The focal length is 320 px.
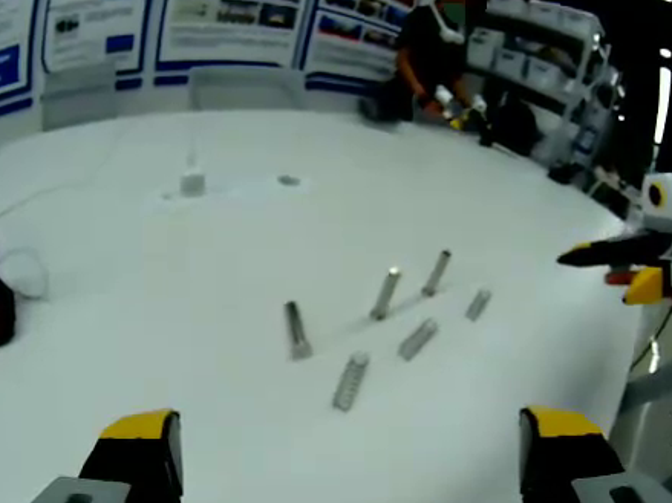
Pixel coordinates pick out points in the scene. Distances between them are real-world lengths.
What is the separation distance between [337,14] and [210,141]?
1948mm

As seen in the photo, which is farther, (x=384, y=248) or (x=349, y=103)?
(x=349, y=103)

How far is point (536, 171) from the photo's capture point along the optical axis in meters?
1.33

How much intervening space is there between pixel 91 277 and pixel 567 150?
311.3 centimetres

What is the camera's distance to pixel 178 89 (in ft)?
5.53

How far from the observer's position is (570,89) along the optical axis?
6.092 feet

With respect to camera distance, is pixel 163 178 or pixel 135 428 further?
pixel 163 178

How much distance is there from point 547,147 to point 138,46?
2.81 meters

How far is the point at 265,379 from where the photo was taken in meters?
0.24

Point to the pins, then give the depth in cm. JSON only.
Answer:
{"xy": [386, 295], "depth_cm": 30.1}

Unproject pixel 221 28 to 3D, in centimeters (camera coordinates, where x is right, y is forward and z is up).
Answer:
(-71.9, 157.8, 139.1)

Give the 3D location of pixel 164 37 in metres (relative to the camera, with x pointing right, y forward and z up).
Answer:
(-1.022, 1.419, 1.278)

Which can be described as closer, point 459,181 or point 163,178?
point 163,178

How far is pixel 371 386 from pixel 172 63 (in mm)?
2090

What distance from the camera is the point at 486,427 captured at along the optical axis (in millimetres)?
229

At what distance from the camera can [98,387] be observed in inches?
7.30

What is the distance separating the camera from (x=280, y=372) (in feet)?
0.81

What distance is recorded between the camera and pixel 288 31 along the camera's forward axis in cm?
182.0
